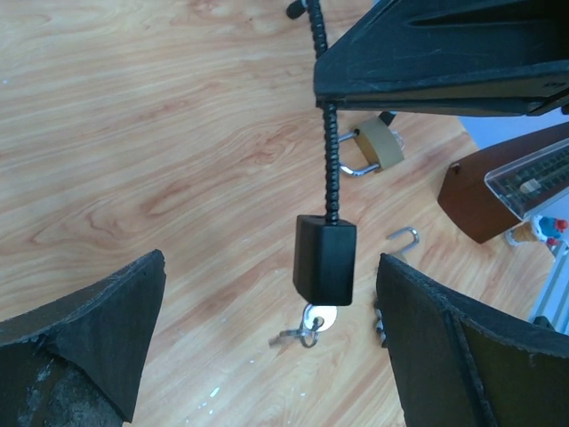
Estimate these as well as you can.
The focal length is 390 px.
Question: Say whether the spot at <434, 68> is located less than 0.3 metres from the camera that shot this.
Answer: yes

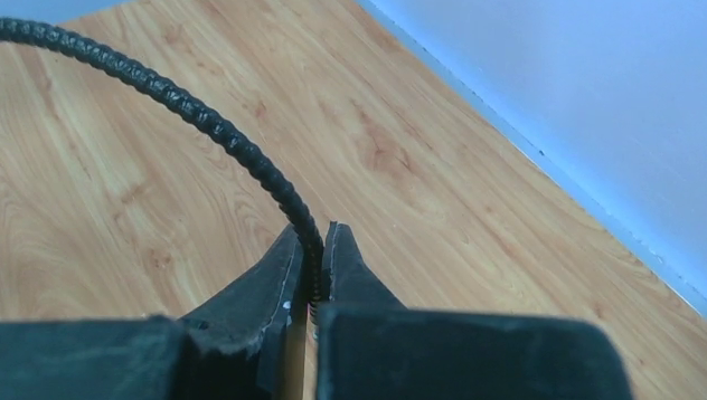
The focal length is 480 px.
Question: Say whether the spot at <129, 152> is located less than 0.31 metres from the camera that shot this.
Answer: no

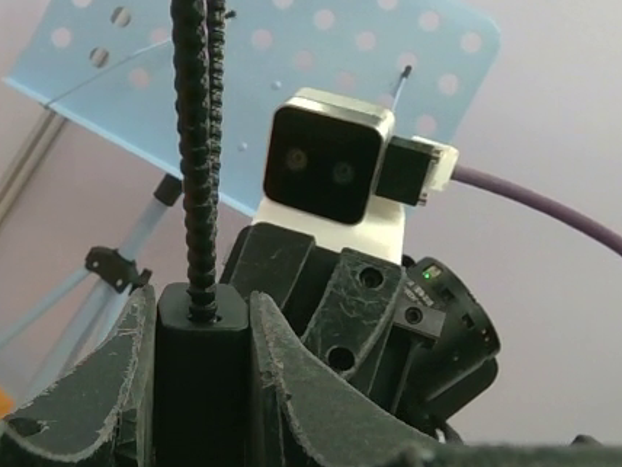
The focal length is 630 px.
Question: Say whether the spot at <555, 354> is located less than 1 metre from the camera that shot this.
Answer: yes

